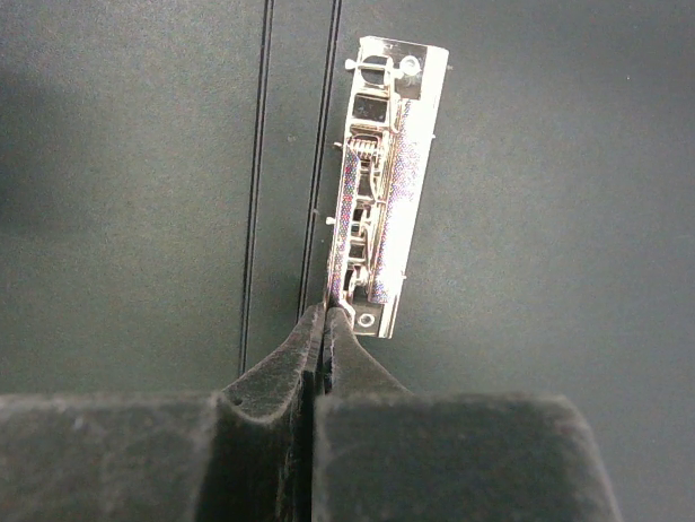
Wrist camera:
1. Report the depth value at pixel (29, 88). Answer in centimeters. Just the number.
12.9
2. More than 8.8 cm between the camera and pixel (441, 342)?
yes
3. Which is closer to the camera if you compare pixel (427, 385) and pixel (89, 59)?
pixel (89, 59)
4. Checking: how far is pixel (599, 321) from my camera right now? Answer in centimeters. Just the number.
17.6
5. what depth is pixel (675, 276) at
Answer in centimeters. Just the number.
17.3
